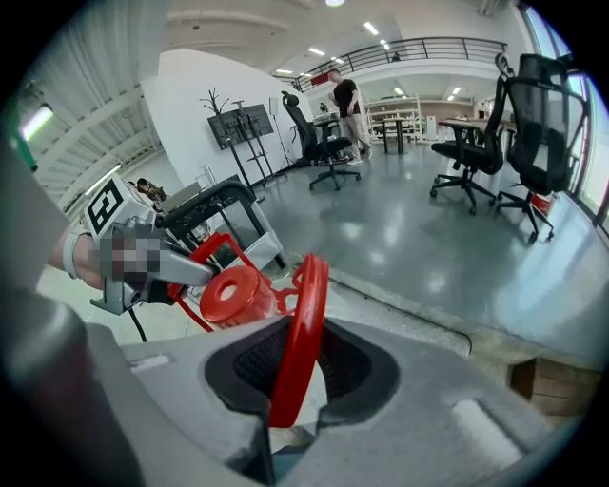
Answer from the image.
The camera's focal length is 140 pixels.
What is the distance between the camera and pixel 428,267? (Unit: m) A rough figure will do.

0.58 m

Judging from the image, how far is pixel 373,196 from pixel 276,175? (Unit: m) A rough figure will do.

2.61 m

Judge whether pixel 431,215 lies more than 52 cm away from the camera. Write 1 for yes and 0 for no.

1

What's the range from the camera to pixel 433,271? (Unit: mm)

554 mm

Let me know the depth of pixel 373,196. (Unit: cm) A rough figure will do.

124 cm

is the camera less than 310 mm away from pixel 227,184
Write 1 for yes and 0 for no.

0

